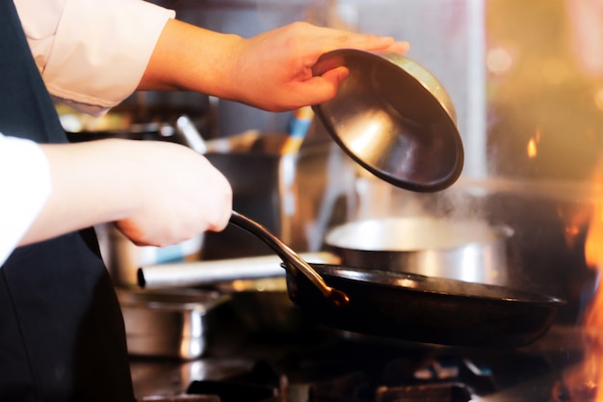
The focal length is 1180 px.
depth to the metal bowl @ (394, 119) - 1.2 m
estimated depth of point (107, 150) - 1.0 m
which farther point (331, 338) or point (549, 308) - point (331, 338)
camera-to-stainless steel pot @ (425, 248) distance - 1.4 m
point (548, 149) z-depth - 1.5 m
